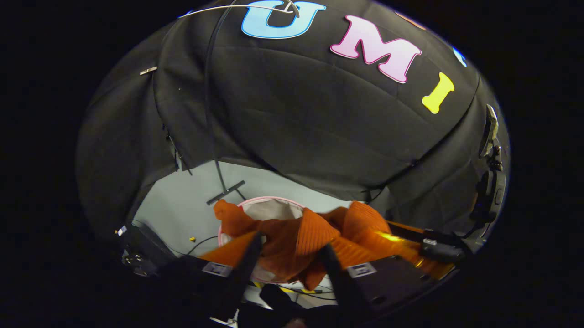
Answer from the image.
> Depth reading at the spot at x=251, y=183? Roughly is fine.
109 cm.
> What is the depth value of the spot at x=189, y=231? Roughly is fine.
78 cm.
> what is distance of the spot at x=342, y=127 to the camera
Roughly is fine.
67 cm.
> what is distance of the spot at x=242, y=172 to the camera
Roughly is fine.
112 cm.
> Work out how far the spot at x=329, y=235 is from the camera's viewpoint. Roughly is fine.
12 cm.
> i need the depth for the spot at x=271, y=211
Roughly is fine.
59 cm.
